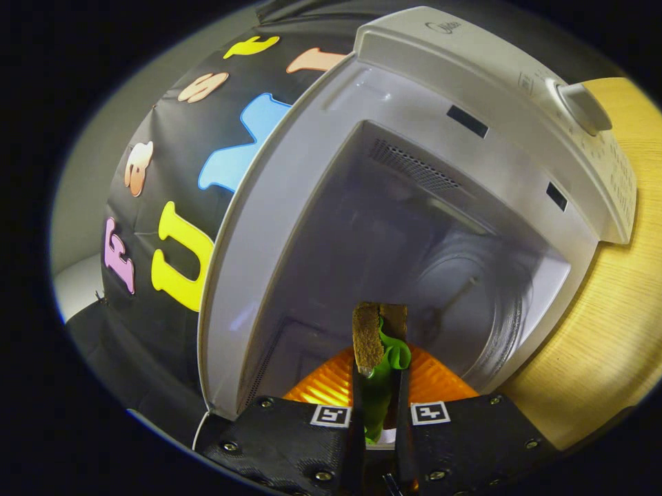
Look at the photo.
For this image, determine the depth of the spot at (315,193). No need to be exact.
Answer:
Looks like 9 cm.
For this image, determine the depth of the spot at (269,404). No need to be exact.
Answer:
Looks like 7 cm.
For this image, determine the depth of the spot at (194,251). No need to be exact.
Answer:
Looks like 58 cm.
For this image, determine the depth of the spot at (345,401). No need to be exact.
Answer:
Looks like 7 cm.
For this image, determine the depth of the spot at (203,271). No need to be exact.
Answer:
Looks like 59 cm.
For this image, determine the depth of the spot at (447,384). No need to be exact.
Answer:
Looks like 8 cm.
